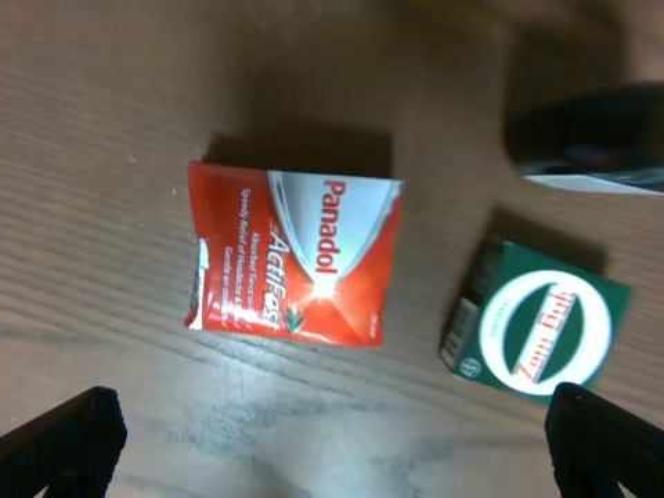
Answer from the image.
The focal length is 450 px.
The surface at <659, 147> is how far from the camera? 12.8 centimeters.
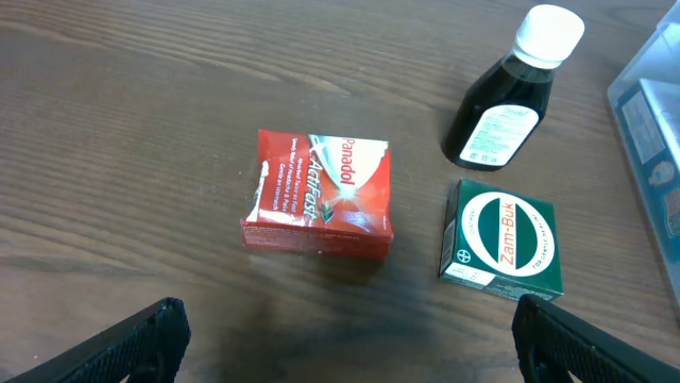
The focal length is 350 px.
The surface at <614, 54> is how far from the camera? 37.4 centimeters.
